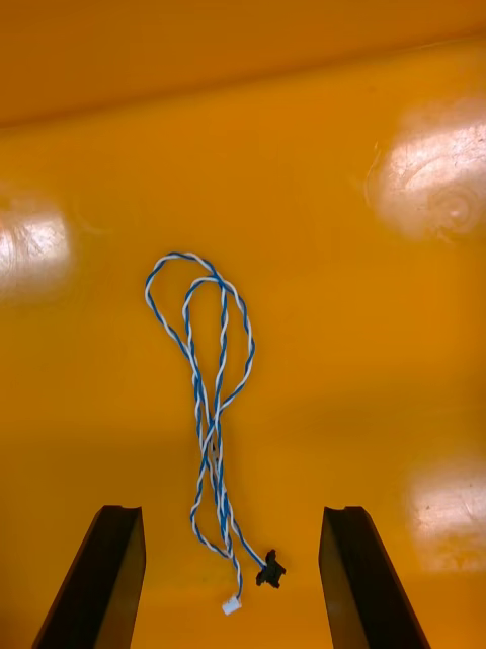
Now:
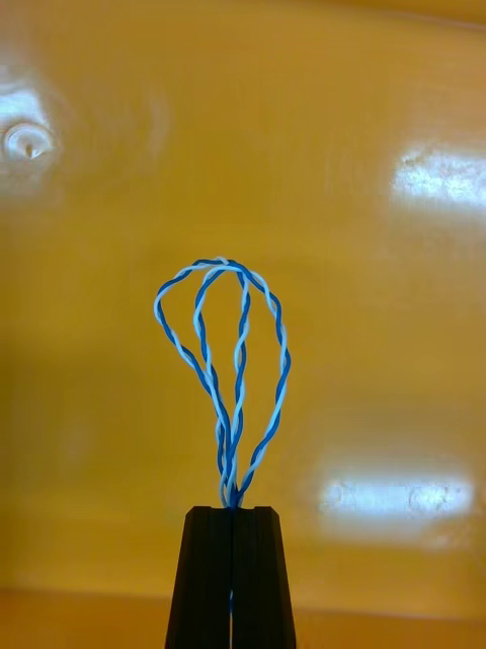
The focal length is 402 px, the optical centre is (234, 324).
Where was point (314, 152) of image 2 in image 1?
[151, 227]
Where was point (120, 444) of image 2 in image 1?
[78, 531]
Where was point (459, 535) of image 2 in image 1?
[456, 559]
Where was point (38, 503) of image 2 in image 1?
[25, 604]
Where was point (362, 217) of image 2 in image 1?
[217, 269]
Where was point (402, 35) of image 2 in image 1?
[190, 110]
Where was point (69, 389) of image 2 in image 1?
[19, 489]
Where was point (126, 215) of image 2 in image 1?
[16, 326]
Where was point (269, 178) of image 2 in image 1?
[122, 261]
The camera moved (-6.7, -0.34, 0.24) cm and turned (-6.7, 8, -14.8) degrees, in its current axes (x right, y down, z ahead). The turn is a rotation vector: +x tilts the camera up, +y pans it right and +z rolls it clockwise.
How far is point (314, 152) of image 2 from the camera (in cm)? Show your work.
In image 1: (151, 227)
Lens distortion: small
Without the rotation = (151, 227) rotated by (6.7, -8, 14.8) degrees = (123, 144)
Shift in x = 123 − 314 = -191 px
Pixels from centre = 123 − 234 = -111 px
Depth = (focal length × move right − pixels from centre × move ahead) ÷ shift = (402 × (-6.7) − (-111) × 0.24) ÷ (-191) = (-2693.4 − (-26.64)) ÷ (-191) = -2666.76 ÷ (-191) = 14.0 cm
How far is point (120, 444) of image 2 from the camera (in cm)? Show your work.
In image 1: (78, 531)
Lens distortion: small
Without the rotation = (78, 531) rotated by (6.7, -8, 14.8) degrees = (-25, 434)
Shift in x = -25 − 120 = -145 px
Pixels from centre = -25 − 234 = -259 px
Depth = (focal length × move right − pixels from centre × move ahead) ÷ shift = (402 × (-6.7) − (-259) × 0.24) ÷ (-145) = (-2693.4 − (-62.16)) ÷ (-145) = -2631.24 ÷ (-145) = 18.1 cm
